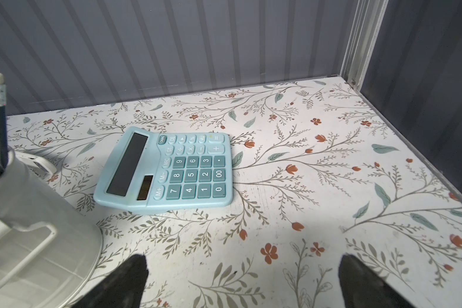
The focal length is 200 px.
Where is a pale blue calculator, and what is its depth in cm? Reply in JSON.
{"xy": [166, 169], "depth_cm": 24.8}
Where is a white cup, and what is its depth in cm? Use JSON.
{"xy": [25, 239], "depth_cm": 13.1}
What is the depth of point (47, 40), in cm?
37.7
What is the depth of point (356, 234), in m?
0.20
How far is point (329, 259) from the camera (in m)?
0.18
